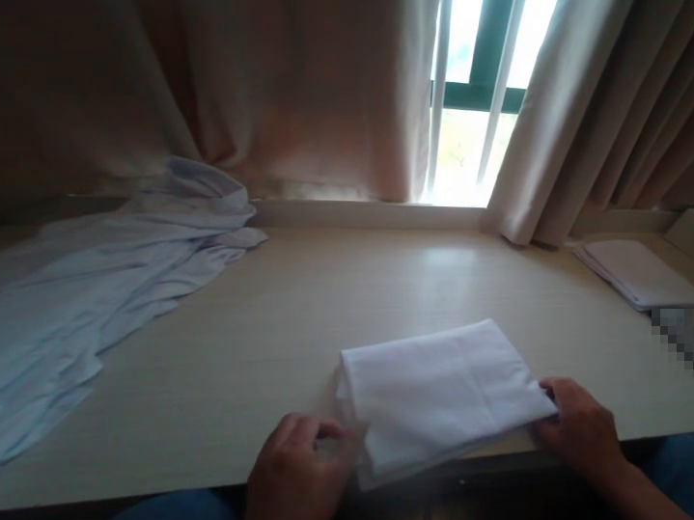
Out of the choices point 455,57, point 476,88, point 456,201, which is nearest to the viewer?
point 476,88

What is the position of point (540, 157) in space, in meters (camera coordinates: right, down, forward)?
(0.367, -0.271, 0.504)

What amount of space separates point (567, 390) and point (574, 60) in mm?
658

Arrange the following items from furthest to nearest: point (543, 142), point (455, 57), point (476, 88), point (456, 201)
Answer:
point (455, 57) → point (456, 201) → point (476, 88) → point (543, 142)

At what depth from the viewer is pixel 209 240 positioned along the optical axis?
0.734m

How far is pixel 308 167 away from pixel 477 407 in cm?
72.3

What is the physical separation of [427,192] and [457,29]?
942 mm

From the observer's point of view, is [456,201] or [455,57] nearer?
[456,201]

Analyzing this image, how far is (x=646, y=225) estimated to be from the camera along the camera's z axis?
2.105 feet

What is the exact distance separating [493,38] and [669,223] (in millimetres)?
783

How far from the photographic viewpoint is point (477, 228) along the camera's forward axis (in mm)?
726

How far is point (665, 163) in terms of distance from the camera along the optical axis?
516 millimetres

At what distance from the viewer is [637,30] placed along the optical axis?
306 mm

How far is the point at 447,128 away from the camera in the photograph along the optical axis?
0.802 meters

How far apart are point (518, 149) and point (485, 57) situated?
26.2cm

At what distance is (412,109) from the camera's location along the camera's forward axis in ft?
1.900

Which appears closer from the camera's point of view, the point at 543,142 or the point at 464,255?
the point at 543,142

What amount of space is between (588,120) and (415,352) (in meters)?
0.593

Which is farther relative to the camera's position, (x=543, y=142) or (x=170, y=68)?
(x=170, y=68)

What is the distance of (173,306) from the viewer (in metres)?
0.641

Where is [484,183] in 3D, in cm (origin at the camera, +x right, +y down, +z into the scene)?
(35.0, -26.8, 73.2)

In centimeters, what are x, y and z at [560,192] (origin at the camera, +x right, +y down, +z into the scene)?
(43.0, -18.7, 52.7)

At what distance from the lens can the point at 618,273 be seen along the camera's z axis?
514 mm
